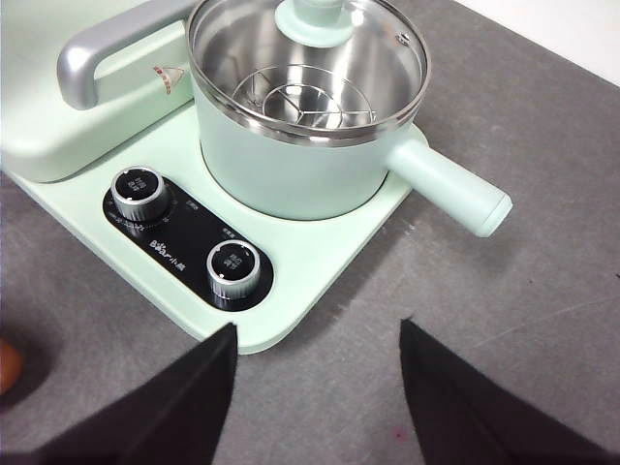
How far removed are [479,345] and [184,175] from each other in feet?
0.864

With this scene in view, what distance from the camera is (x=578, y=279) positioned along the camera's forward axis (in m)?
0.396

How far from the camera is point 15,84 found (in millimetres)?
302

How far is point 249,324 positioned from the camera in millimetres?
273

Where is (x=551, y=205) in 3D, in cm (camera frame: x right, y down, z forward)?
(23.4, -2.5, 44.0)

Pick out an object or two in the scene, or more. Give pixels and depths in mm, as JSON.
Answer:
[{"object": "steamer", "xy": [301, 165], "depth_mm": 265}, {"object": "lid", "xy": [310, 73], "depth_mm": 346}]

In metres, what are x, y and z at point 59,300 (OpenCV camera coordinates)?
(-0.187, 0.051, 0.318)

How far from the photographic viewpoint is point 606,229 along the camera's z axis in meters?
0.434

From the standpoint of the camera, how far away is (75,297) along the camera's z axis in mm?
321

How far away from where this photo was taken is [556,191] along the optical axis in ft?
1.483

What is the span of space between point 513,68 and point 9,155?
548 millimetres

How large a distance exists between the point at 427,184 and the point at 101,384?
254mm

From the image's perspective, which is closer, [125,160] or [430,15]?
[125,160]

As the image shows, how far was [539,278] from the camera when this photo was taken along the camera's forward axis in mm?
390

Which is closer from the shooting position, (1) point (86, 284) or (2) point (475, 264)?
(1) point (86, 284)

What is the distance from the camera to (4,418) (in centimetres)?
27.4

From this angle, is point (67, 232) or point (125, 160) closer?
point (125, 160)

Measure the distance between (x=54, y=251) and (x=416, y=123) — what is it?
1.193 feet
